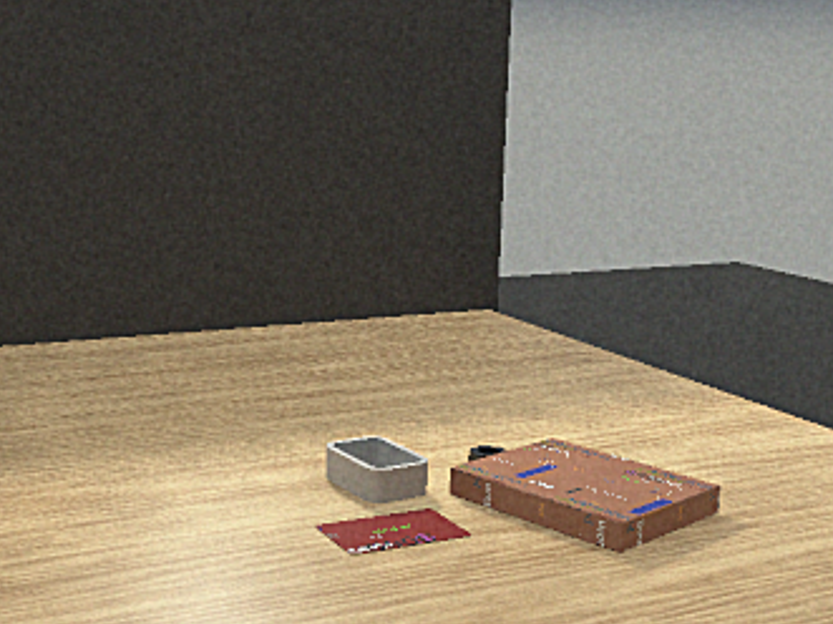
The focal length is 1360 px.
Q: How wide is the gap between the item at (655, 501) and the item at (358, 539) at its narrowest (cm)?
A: 3 cm
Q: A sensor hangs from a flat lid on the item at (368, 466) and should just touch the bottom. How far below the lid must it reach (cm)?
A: 2 cm
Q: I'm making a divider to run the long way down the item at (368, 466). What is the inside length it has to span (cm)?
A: 6 cm
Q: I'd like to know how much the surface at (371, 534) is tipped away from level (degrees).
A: 0°
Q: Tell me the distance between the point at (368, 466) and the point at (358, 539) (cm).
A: 8 cm
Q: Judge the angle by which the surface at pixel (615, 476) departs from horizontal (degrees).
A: 0°
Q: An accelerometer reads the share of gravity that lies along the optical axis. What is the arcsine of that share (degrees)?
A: 11°
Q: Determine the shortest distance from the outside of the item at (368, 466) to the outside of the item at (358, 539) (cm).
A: 2 cm
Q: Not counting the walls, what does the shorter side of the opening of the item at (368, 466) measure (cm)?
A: 4 cm
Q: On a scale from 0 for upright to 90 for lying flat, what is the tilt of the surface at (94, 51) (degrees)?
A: 0°
